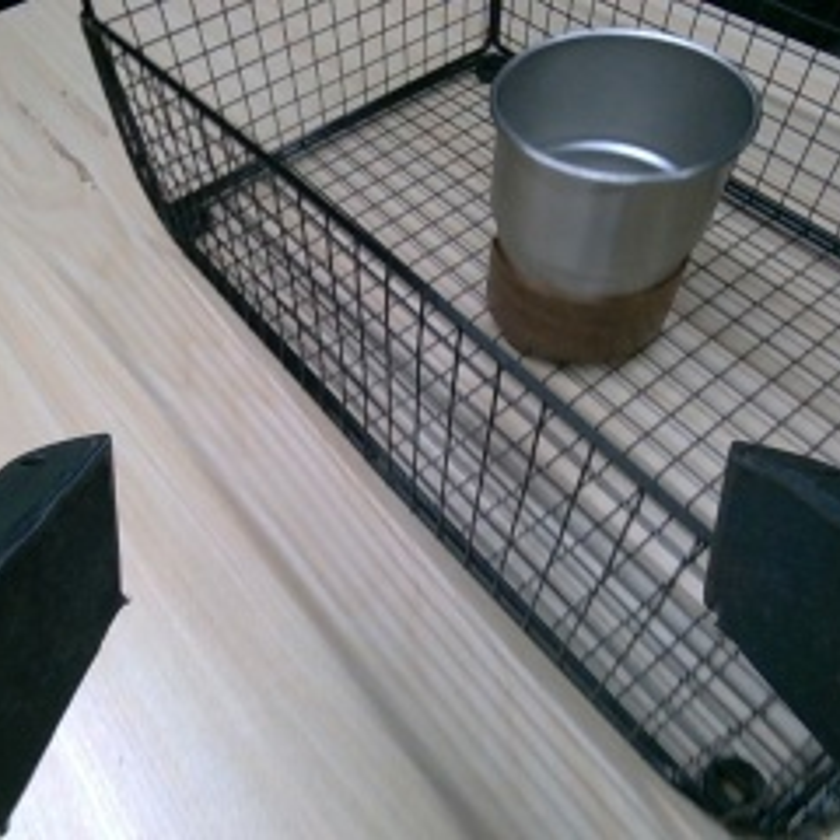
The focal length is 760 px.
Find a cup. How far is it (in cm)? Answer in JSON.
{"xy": [624, 110], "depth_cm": 26.8}
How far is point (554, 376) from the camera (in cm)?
28.2
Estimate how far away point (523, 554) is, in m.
0.242
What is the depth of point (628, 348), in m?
0.277
